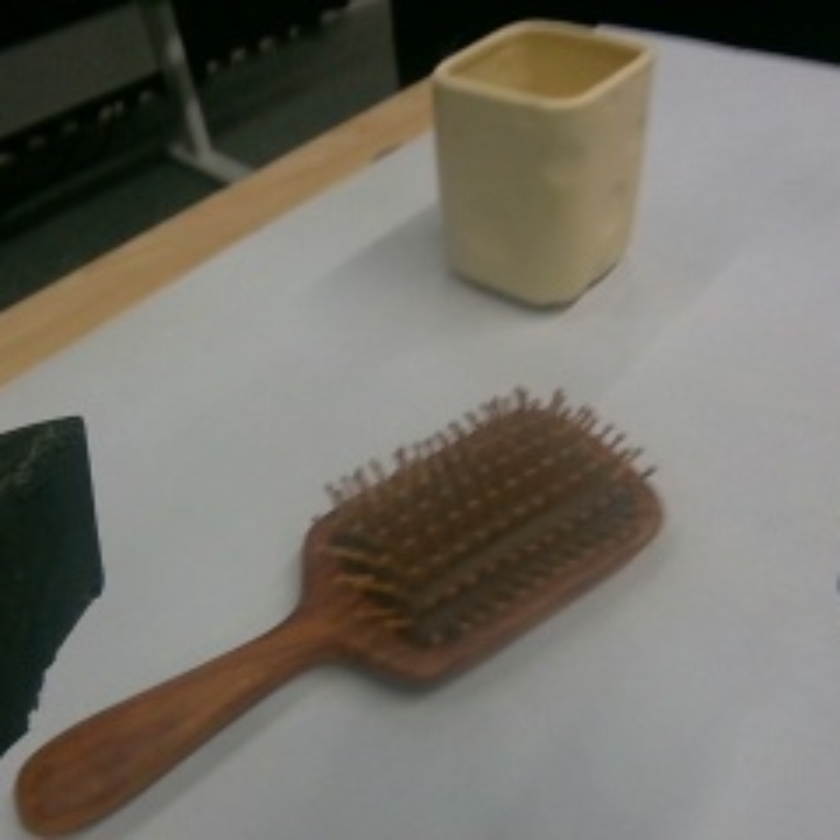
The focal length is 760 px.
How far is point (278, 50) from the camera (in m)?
2.466
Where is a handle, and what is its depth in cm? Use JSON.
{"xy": [117, 750], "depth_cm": 23.4}
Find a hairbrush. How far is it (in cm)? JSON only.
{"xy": [474, 533], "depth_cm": 26.7}
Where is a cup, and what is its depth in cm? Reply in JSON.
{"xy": [575, 131], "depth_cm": 32.2}
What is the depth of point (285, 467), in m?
0.336
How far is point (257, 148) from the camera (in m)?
1.990
